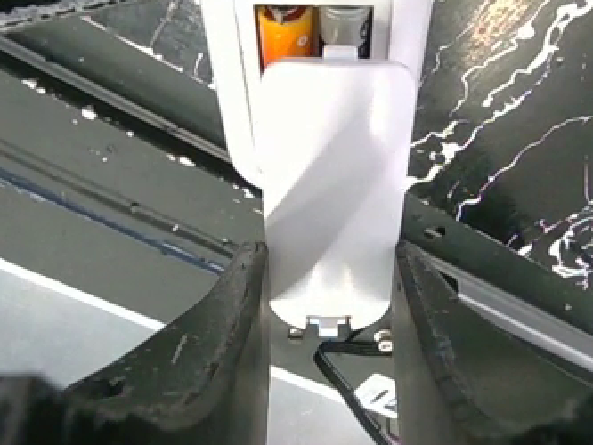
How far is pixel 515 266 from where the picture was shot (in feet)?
1.291

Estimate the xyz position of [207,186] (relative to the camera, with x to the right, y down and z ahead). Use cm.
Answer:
(-4.5, -1.9, 35.7)

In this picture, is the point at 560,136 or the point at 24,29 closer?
the point at 24,29

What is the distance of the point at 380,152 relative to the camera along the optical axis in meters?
0.129

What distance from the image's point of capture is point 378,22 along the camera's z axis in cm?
12.1

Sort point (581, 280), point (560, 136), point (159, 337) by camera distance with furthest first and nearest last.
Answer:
point (581, 280) > point (560, 136) > point (159, 337)

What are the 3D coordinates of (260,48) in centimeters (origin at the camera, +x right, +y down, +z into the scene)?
(-0.7, -3.3, 13.0)

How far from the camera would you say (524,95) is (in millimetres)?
309

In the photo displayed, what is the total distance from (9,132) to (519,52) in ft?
0.788

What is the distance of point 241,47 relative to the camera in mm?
130

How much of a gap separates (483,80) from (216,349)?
24.7cm

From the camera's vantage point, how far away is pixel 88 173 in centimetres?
35.5

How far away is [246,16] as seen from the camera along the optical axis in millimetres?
123

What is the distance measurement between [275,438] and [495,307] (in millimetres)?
200

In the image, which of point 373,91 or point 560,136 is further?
point 560,136

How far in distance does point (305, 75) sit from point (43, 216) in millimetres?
287

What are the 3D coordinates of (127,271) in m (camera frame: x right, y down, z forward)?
(-0.094, 0.027, 0.399)

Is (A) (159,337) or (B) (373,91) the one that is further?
(B) (373,91)

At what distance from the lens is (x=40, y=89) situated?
12.64 inches

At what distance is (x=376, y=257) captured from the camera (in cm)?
14.6

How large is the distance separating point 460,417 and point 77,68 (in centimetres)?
29.0

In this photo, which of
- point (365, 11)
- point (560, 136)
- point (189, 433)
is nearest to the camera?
point (189, 433)

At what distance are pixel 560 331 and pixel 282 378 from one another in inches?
7.09
